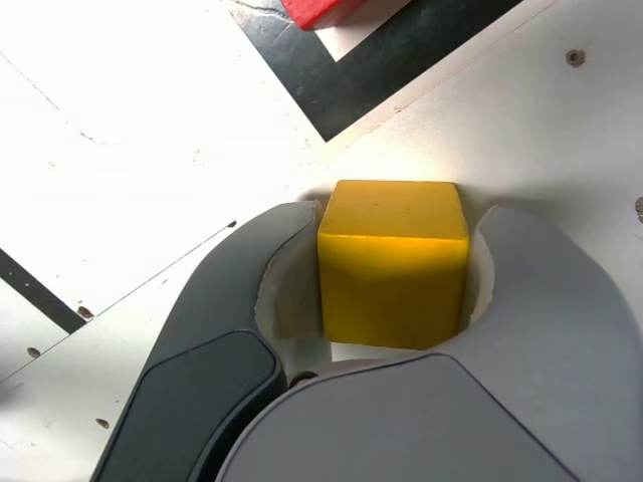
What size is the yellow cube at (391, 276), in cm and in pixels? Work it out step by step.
True span ≈ 5.4 cm
Opposite edges: (390, 346), (394, 181)
Span in pixels = √((394 − 390)² + (346 − 181)²) = 165 px
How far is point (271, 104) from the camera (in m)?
0.132
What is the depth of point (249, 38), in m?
0.123
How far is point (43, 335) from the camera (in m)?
0.226
